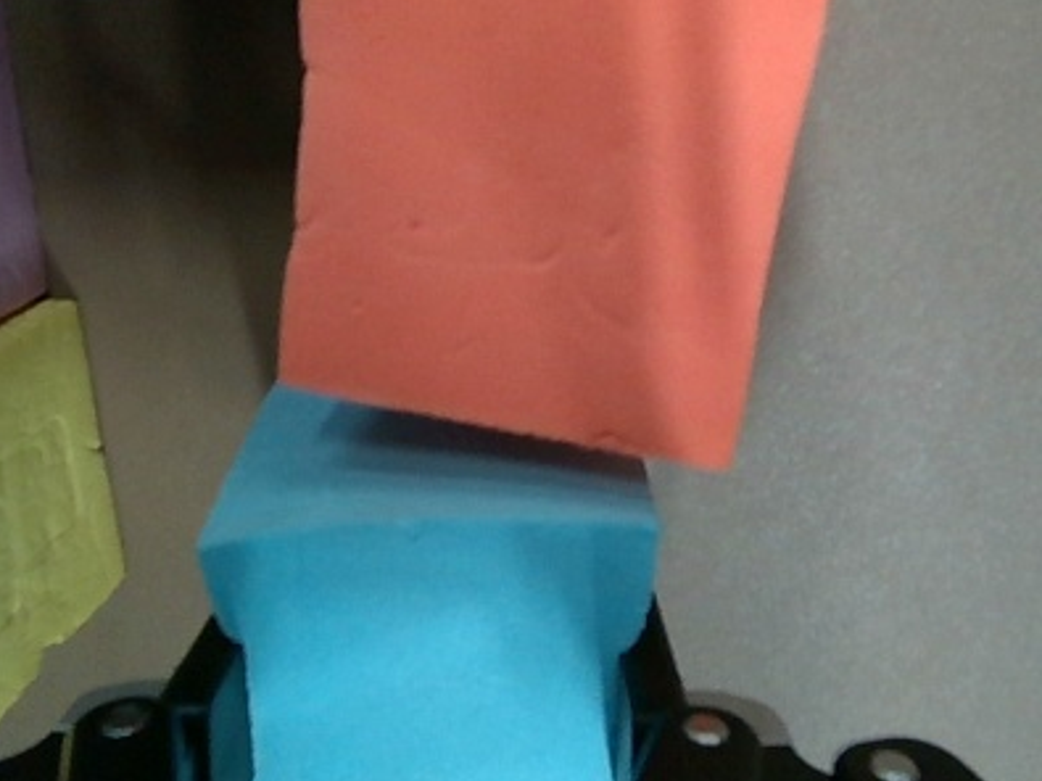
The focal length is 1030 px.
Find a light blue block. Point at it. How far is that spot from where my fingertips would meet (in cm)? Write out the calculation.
Where the fingertips would meet: at (442, 672), depth ≈ 16.4 cm
Light blue block: at (431, 668), depth ≈ 13.2 cm
Ahead = object depth − fingertip depth = 13.2 − 16.4 = -3.2 cm
Right of the fingertips ≈ 0.1 cm
Down from the fingertips ≈ -1.3 cm
Distance = √(ahead² + right² + down²) = √((-3.2)² + 0.1² + (-1.3)²) = 3.5 cm
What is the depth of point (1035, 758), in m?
0.195
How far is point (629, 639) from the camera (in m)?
0.138
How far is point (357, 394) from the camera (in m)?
0.129
